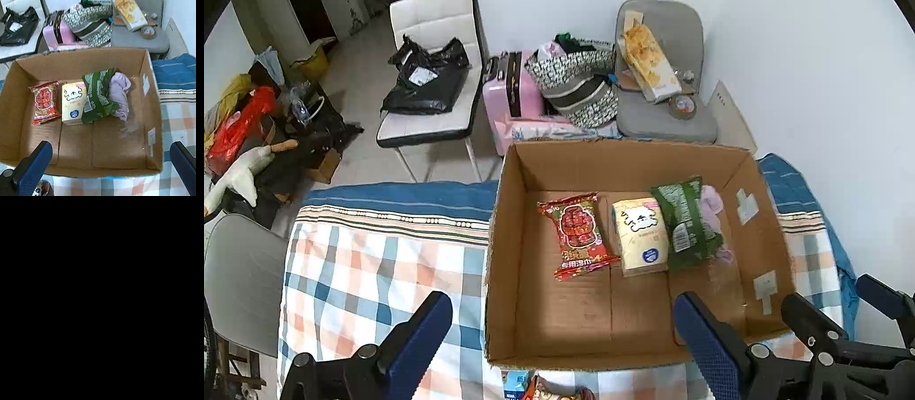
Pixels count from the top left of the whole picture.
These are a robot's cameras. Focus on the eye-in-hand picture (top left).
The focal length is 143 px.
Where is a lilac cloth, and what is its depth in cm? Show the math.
Position in the image: (120, 92)
Edges: (117, 117), (121, 72)
Apparent size = sqrt((121 - 117)^2 + (117 - 72)^2) = 45 px
True size: about 10.4 cm
Depth = focal length * true size / apparent size = 143 * 10.4 / 45 = 33.0 cm
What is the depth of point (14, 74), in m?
0.300
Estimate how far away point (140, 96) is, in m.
0.352
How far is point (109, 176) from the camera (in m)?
0.188
